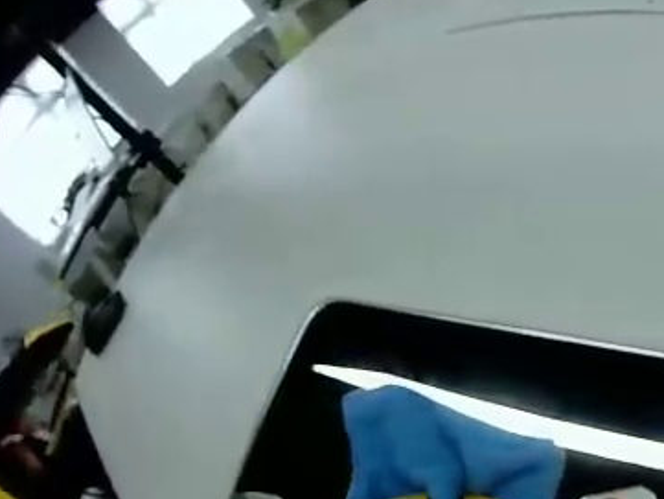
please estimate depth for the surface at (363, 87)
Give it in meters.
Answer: Approximately 0.413 meters.
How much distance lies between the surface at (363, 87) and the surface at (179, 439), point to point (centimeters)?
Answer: I'd say 38.1 centimeters.
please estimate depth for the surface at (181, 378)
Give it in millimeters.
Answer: Depth: 277 millimeters.
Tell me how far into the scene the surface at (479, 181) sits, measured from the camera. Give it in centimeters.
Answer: I'd estimate 20.7 centimeters.
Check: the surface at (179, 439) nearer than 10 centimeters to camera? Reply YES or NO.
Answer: NO
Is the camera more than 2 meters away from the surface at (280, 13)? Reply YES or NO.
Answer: YES
